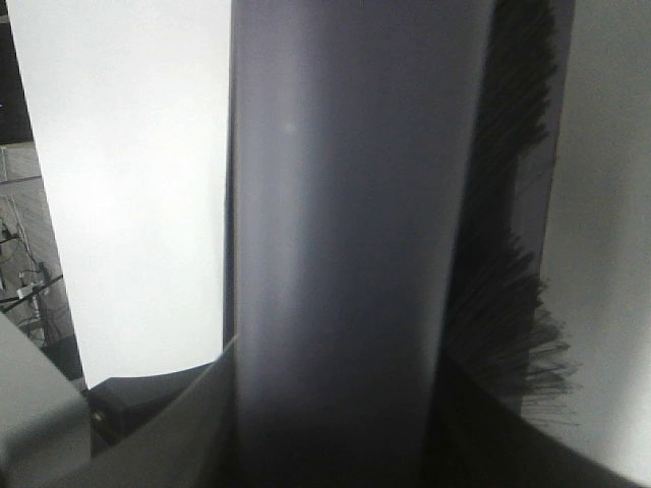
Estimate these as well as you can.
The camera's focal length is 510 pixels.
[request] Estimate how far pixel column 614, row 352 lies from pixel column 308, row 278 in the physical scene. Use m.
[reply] They're about 0.098 meters apart.
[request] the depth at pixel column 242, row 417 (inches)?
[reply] Roughly 3.2 inches.
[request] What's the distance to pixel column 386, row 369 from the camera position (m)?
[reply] Roughly 0.074 meters.
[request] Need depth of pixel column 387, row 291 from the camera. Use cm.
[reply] Estimated at 7.0 centimeters.
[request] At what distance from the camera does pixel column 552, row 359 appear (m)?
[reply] Roughly 0.139 meters from the viewpoint.
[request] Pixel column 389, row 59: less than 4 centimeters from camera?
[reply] no
